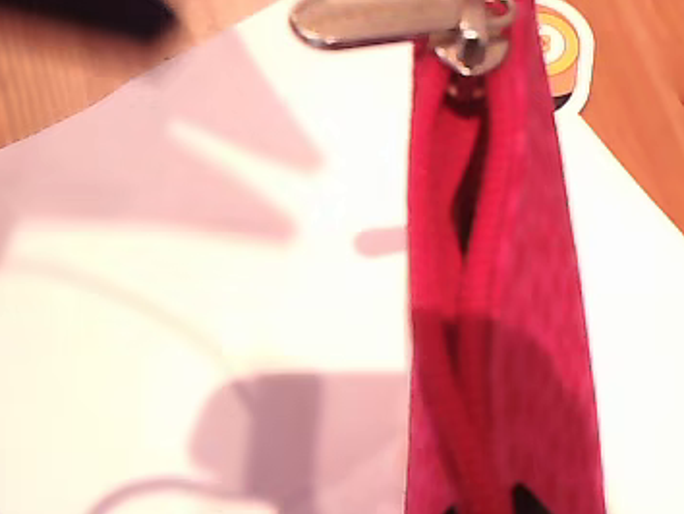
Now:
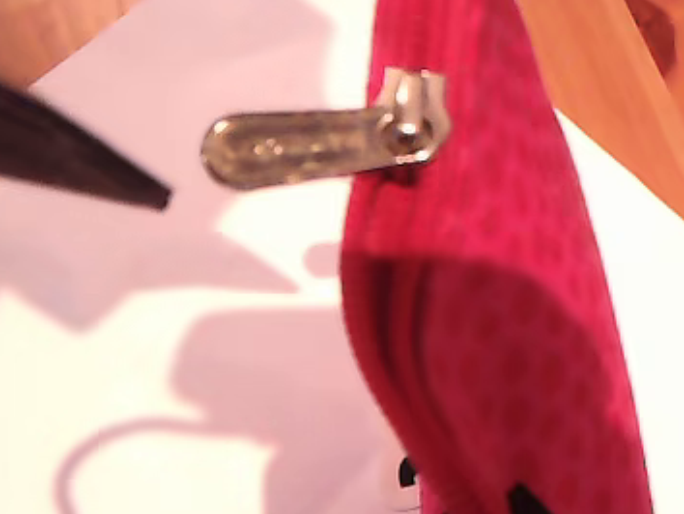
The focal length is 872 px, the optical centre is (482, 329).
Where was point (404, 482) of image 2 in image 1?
out of view
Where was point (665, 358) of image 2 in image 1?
out of view
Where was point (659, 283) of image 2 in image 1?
out of view
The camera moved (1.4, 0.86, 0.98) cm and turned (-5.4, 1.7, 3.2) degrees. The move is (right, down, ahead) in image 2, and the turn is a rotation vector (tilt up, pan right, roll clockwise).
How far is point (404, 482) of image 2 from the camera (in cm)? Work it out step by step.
Match in image 1: out of view, so can't triangulate
Estimated depth ≈ 23.1 cm
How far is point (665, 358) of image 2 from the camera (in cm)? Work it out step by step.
Match in image 1: out of view, so can't triangulate
Estimated depth ≈ 24.5 cm
